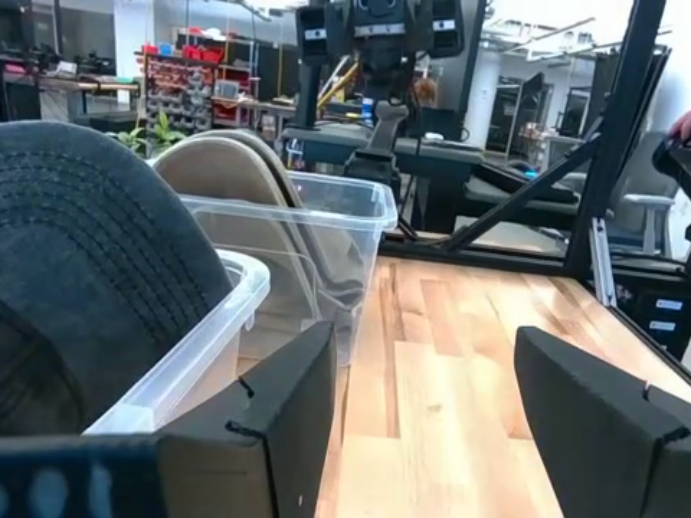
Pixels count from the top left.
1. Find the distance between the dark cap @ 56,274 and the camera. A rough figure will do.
19 cm
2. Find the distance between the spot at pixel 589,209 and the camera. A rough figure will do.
64 cm
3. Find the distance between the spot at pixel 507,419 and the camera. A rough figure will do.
35 cm
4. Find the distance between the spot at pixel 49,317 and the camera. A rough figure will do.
19 cm
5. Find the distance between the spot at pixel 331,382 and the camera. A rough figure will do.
10 cm
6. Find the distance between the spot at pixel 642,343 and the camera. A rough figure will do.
49 cm
